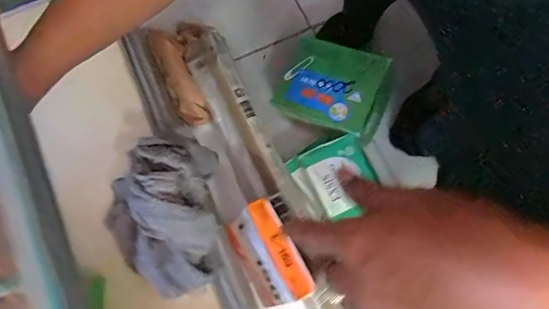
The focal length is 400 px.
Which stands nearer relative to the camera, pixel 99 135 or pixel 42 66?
pixel 42 66

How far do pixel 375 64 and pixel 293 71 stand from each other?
0.348 feet

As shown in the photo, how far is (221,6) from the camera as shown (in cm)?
60.6

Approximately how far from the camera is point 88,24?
33.0cm

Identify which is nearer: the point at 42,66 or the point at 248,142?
the point at 42,66

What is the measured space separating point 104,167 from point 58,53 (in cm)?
16.8

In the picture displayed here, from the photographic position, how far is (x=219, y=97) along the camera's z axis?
548 millimetres

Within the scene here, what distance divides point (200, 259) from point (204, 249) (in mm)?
14

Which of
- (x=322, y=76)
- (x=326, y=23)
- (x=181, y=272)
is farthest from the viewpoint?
(x=326, y=23)

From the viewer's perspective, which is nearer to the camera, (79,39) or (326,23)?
(79,39)

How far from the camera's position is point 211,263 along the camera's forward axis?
42.9 centimetres

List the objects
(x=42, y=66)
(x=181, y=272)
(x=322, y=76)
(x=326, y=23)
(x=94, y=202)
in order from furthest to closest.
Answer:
1. (x=326, y=23)
2. (x=322, y=76)
3. (x=94, y=202)
4. (x=181, y=272)
5. (x=42, y=66)

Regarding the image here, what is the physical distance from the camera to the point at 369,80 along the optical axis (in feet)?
1.607

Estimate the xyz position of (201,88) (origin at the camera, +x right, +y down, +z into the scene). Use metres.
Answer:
(-0.102, -0.093, 0.564)

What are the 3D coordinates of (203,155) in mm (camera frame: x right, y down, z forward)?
(-85, 1, 481)

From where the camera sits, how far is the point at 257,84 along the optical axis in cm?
60.3

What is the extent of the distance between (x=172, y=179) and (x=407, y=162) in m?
0.332

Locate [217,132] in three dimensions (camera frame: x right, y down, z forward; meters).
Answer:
(-0.082, -0.031, 0.574)

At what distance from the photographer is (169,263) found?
1.355 feet

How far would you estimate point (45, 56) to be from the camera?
325 millimetres

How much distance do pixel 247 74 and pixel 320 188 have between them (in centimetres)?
23.1

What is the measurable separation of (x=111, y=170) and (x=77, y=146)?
0.046 metres

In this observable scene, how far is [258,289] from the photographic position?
0.521m
